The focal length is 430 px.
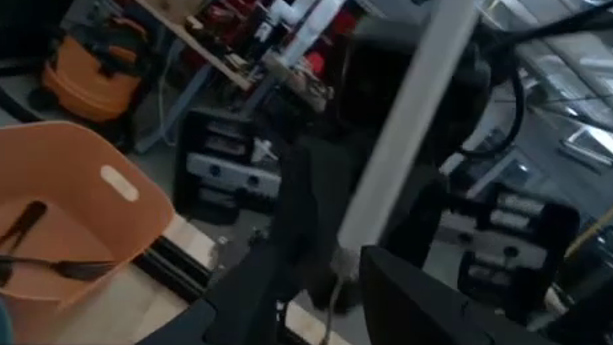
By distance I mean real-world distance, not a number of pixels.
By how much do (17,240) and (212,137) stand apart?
0.40 metres

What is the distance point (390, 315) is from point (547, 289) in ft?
0.48

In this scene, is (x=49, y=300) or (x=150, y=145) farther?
(x=150, y=145)

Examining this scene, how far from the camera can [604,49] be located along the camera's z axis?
4.26 meters

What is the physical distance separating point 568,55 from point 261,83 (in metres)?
3.57

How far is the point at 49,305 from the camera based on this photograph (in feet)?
1.05

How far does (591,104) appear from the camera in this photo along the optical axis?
14.974ft

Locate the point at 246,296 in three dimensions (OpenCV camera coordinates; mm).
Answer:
(-10, 21, 73)

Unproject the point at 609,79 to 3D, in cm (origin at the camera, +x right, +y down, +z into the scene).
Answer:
(299.7, -91.7, 443.2)

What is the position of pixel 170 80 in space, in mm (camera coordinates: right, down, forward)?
(-1030, -692, 3241)

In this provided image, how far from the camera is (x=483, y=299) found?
0.681 ft

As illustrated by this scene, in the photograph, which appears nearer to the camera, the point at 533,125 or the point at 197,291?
the point at 197,291

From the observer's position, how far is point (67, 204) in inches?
21.88

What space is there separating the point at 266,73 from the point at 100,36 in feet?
2.97

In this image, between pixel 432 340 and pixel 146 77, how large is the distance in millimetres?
2611

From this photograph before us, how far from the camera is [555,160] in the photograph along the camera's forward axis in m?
4.73

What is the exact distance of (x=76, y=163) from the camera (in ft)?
1.77

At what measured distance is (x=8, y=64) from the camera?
2.37m

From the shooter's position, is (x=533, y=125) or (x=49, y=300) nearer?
(x=49, y=300)

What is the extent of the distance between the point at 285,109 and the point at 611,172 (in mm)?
3561

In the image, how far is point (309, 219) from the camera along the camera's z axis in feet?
0.58

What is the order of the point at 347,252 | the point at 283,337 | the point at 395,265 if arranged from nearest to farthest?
the point at 395,265
the point at 347,252
the point at 283,337

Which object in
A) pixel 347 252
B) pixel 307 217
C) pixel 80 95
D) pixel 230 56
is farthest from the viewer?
pixel 230 56
